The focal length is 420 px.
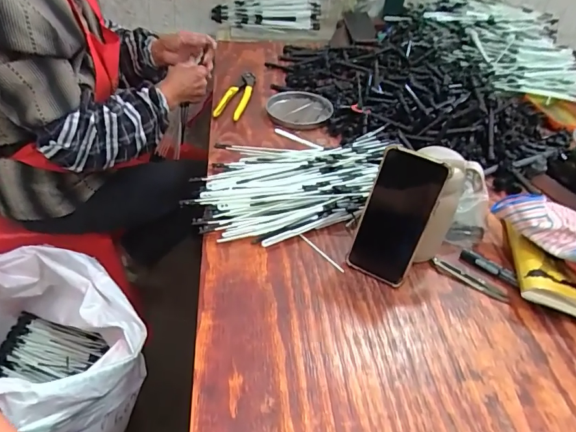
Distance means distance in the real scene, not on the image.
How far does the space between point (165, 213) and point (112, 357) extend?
299mm

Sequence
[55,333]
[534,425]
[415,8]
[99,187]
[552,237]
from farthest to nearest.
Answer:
[415,8] > [55,333] > [99,187] > [552,237] > [534,425]

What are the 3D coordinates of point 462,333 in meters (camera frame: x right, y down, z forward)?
(0.204, 0.138, 0.496)

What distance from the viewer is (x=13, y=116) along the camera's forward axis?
67.0cm

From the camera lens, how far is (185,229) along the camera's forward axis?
904 mm

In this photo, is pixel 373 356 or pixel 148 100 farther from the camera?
pixel 148 100

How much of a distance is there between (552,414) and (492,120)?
0.535 meters

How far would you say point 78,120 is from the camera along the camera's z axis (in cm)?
68.0

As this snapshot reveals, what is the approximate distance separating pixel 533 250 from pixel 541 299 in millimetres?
75

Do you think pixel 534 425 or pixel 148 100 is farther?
pixel 148 100

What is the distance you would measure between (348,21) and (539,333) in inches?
41.55

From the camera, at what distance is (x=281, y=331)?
46.7cm

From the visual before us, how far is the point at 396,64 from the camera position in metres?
1.040

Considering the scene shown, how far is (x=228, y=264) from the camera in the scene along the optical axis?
1.742ft

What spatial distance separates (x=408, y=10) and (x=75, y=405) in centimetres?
142.0

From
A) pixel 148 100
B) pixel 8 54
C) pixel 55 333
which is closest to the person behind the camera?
pixel 8 54

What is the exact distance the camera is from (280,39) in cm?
121.0

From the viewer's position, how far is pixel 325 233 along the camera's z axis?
1.954ft

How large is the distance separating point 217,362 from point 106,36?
2.127 feet

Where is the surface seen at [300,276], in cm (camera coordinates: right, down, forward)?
(1.5, 7.6, 53.0)

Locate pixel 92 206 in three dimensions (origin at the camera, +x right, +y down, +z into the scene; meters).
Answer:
(-0.398, -0.019, 0.828)

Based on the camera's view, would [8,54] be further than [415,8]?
No

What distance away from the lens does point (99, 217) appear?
84.8 cm
